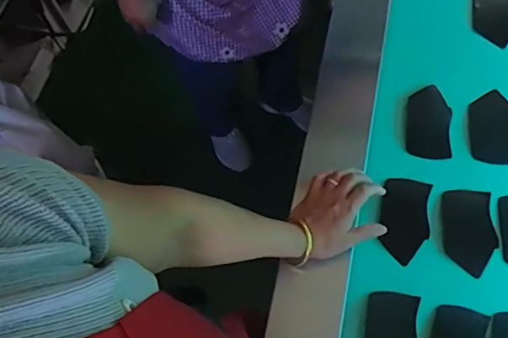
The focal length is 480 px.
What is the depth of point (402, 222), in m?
0.691
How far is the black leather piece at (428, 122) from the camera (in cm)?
75.0
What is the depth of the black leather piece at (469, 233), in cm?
68.3
